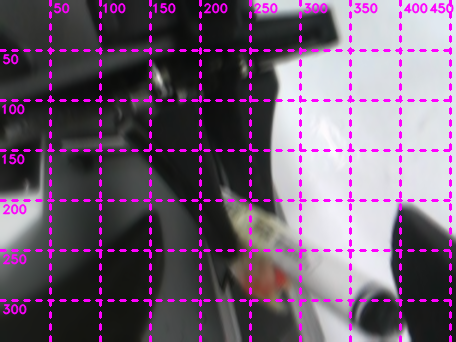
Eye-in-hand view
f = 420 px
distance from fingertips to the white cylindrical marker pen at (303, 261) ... 1 centimetre
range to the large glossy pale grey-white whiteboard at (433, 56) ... 39 centimetres
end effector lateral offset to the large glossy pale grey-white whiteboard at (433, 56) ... right 14 centimetres
